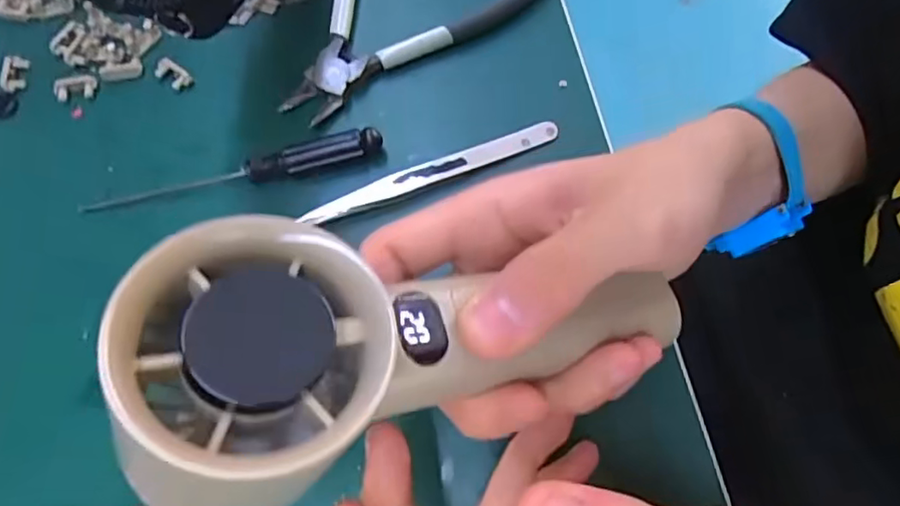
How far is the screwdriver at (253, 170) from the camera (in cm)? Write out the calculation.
Edges: (81, 212), (381, 135)
Real size parallel to the image plane ~ 13.9 cm
Size in pixels = sqrt((381 - 81)**2 + (212 - 135)**2) = 310 px
Focal length ~ 600 px
Depth = focal length * real size / size in pixels = 600 * 13.9 / 310 = 26.9 cm
